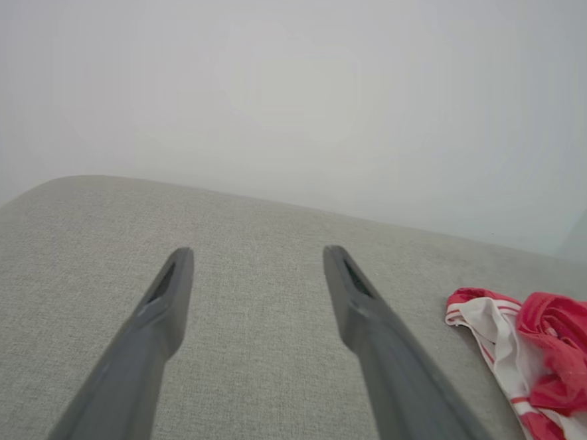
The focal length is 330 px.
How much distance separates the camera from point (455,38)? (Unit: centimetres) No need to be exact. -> 57 cm
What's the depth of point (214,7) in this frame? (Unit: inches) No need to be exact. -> 20 in
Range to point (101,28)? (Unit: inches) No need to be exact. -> 20 in
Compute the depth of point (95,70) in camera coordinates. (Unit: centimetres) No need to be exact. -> 53 cm
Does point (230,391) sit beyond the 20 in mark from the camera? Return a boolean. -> False
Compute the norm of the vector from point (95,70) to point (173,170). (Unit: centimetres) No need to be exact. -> 22 cm
